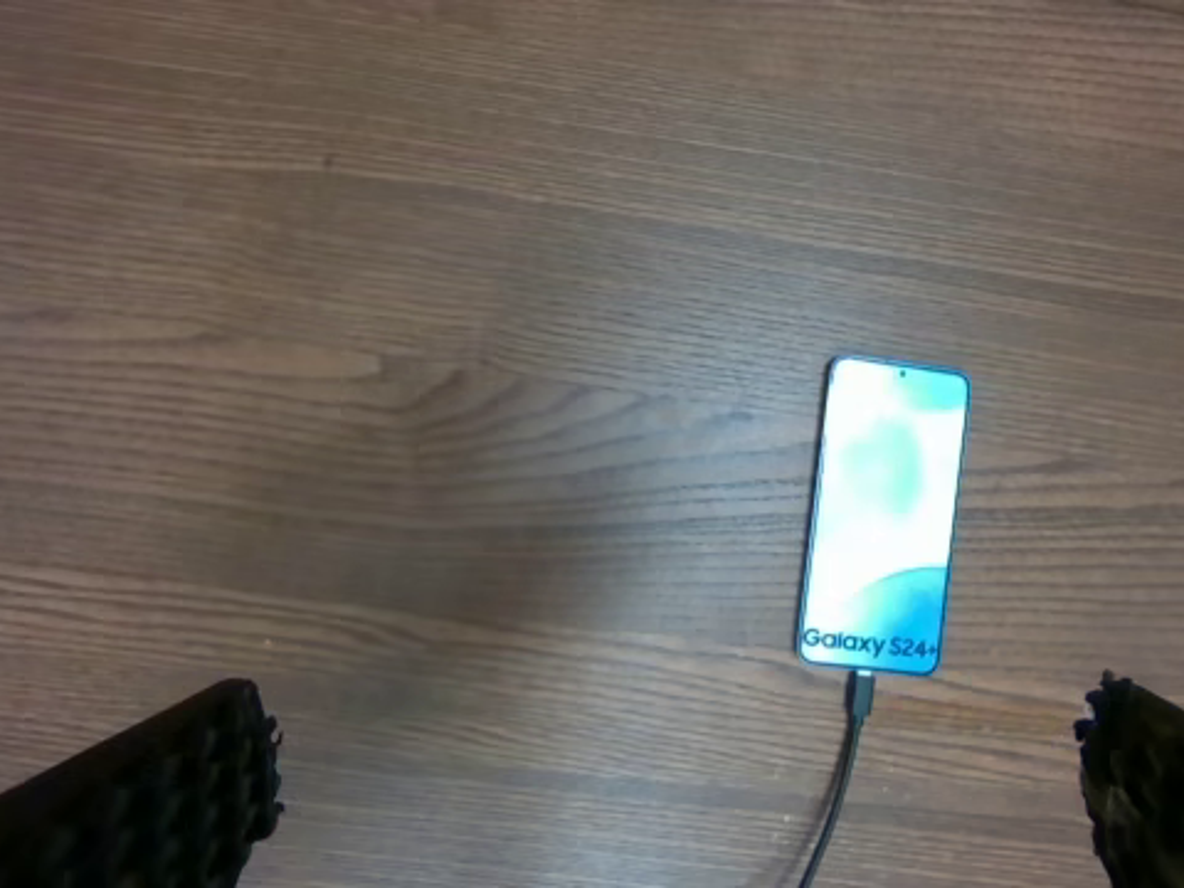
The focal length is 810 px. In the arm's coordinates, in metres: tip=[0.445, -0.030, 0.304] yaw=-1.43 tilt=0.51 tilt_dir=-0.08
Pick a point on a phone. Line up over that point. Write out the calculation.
Phone: pixel (894, 418)
Going straight down, the gripper lands at: (577, 539)
Offset right in the image ≈ 0.159 m
Offset up in the image ≈ 0.063 m
Image right, in the arm's axes = (cos(yaw), sin(yaw)) = (cos(-1.43), sin(-1.43)) = (0.140, -0.990)
Image up, in the arm's axes = (-sin(yaw), cos(yaw)) = (0.990, 0.140)
Move = offset right × image right + offset up × image up = 0.159 × (0.140, -0.990) + 0.063 × (0.990, 0.140) = (0.085, -0.149) m
New position = tip + move = (0.445, -0.030) + (0.085, -0.149) = (0.530, -0.179) m
Distance to move = √(0.085² + (-0.149)²) = 0.172 m
Already lined up (within 0.02 m)? 0.172 ≥ 0.02, so no
